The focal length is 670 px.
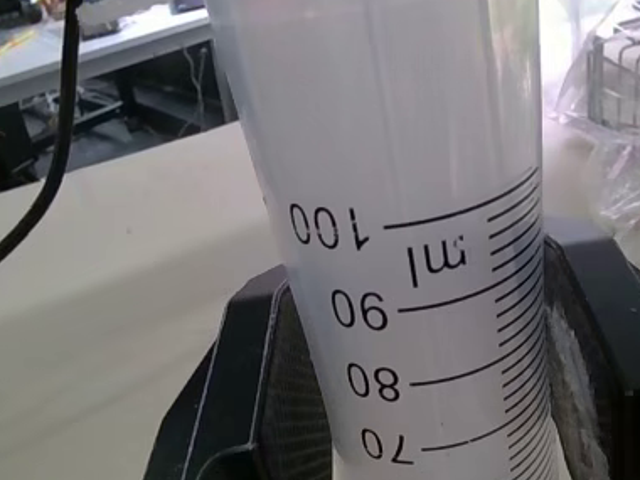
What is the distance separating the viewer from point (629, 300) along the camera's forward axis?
6.6cm

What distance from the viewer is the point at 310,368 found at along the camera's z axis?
0.085 meters

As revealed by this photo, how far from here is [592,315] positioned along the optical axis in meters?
0.065

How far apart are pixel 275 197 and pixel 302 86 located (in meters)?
0.014

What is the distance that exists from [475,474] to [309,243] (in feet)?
0.119

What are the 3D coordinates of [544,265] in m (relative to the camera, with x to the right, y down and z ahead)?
(0.028, 0.003, 0.080)

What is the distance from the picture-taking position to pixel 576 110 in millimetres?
458

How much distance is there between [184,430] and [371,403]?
0.081 feet

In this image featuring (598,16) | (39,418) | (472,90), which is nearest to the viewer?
(472,90)

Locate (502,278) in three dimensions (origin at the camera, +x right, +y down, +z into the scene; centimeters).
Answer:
(2.0, 0.4, 7.3)

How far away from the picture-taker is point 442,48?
0.208 feet

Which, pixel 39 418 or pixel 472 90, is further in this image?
pixel 39 418

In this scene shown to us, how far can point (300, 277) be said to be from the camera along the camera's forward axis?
7.8cm

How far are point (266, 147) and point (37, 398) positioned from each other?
0.311 metres

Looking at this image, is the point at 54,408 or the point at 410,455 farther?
the point at 54,408

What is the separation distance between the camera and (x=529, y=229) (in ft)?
0.243

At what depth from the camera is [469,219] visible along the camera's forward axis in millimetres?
69

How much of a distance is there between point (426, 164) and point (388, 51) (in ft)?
0.039

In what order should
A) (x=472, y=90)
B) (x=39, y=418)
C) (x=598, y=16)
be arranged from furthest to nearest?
(x=598, y=16) > (x=39, y=418) > (x=472, y=90)

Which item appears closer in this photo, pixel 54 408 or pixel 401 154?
pixel 401 154

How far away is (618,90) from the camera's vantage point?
413 mm

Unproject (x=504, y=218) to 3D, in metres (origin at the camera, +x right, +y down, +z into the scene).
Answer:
(0.020, -0.002, 0.071)
